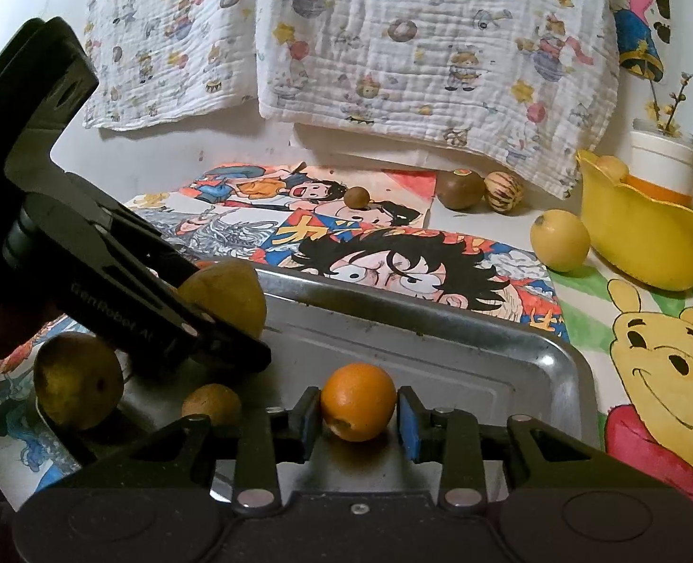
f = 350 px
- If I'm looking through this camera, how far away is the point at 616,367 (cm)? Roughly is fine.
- It's roughly 18 cm from the lens.
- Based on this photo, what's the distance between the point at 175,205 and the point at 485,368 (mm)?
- Roughly 402 mm in a straight line.
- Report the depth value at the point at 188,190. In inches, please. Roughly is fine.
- Estimated at 18 in.
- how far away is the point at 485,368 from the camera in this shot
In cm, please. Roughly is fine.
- Close to 19 cm.
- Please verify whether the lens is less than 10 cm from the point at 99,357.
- Nope.
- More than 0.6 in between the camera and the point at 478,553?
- Yep.
